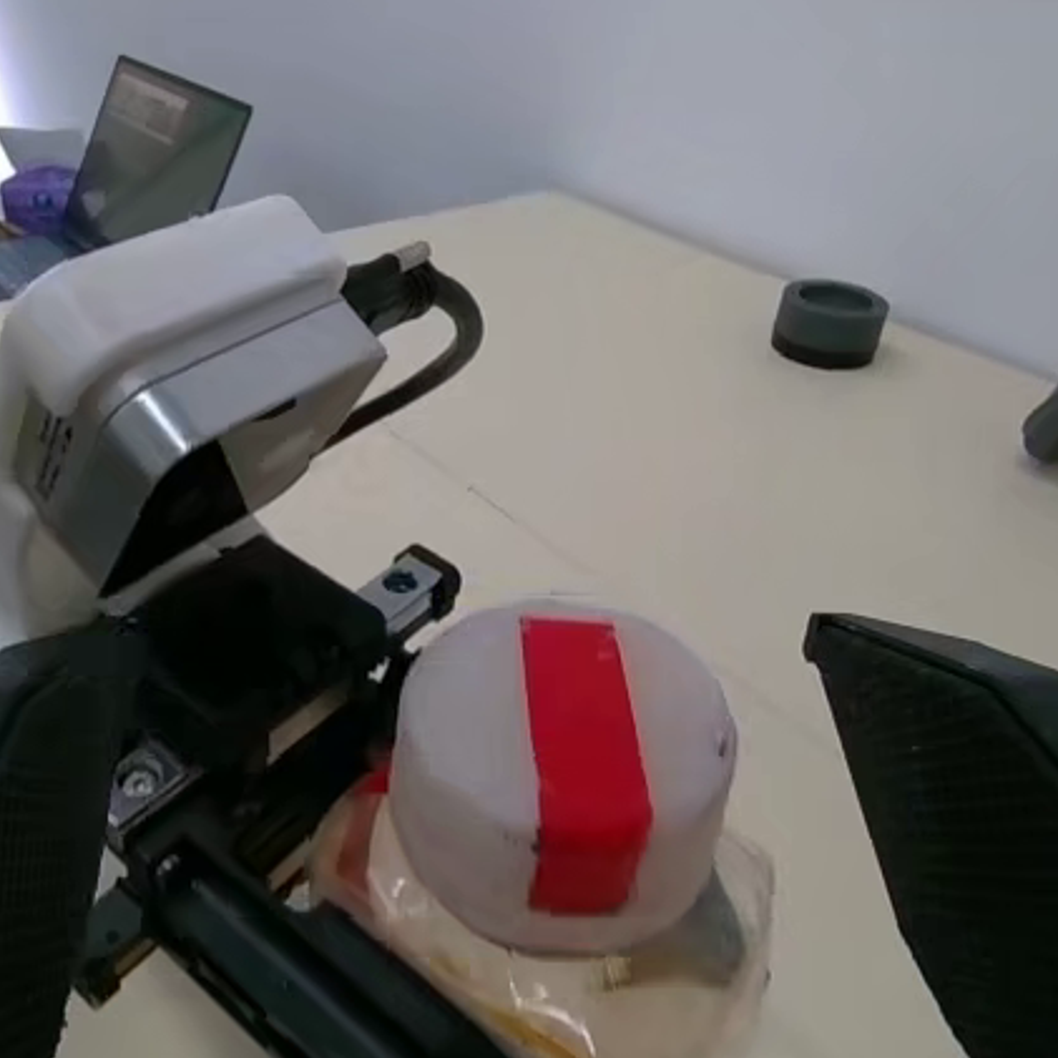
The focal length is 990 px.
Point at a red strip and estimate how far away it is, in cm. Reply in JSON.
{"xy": [594, 833], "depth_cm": 10.7}
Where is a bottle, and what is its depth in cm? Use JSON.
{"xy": [536, 850], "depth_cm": 11.0}
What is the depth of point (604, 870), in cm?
11.0
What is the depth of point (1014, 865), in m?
0.070
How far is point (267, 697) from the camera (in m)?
0.155
